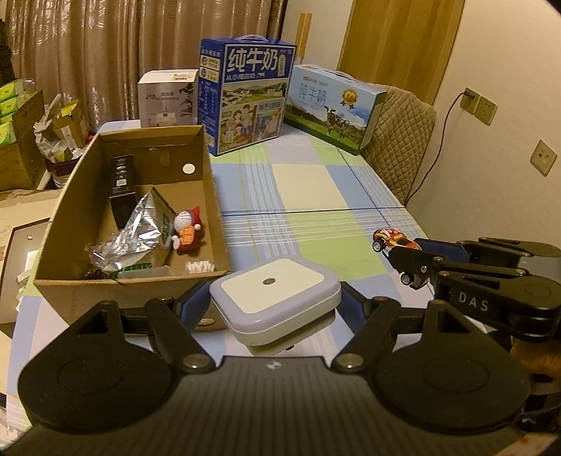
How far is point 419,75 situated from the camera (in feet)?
2.65

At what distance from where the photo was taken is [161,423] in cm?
3.7

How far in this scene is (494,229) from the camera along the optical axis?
2.310 ft

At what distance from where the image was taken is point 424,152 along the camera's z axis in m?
1.01

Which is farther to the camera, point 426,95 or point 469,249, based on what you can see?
point 426,95

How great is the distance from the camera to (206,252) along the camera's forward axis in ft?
1.33

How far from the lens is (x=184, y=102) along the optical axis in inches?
21.21

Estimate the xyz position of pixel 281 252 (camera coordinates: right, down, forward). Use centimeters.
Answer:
(1.3, 5.1, 43.7)

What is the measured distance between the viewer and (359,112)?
0.66m

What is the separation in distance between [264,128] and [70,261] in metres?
0.57

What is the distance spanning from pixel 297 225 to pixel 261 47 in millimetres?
405

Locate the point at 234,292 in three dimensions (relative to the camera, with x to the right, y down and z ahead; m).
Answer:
(-0.019, 0.035, 0.126)

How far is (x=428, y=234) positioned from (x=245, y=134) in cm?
91.4

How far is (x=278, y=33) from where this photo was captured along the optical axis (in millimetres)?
1260

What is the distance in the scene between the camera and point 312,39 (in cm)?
90.7

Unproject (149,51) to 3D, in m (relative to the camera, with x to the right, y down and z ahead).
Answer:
(-0.730, -0.997, 1.166)

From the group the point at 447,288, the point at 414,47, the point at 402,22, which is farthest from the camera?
the point at 414,47

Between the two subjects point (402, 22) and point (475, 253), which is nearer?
point (475, 253)

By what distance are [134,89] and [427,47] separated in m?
1.57

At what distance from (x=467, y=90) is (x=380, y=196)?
0.68 m

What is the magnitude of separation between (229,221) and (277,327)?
37.6 centimetres

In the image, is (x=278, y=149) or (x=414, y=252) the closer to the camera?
(x=414, y=252)

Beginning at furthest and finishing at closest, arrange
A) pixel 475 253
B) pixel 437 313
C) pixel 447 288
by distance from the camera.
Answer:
pixel 475 253 > pixel 447 288 > pixel 437 313
